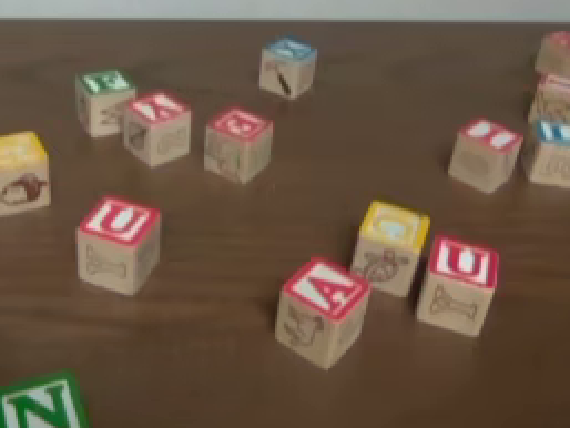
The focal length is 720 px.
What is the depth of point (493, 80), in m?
0.567
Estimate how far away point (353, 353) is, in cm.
31.9
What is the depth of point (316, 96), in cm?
52.0
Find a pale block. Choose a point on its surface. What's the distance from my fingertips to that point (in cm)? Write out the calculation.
Where the fingertips would meet: pixel (237, 384), depth ≈ 9.5 cm
Pale block: pixel (118, 231), depth ≈ 32.8 cm
Ahead = object depth - fingertip depth = 32.8 - 9.5 = 23.3 cm
Right of the fingertips ≈ -5.6 cm
Down from the fingertips ≈ 1.3 cm
Straight-line distance = √(ahead² + right² + down²) = √(23.3² + (-5.6)² + 1.3²) = 24.0 cm
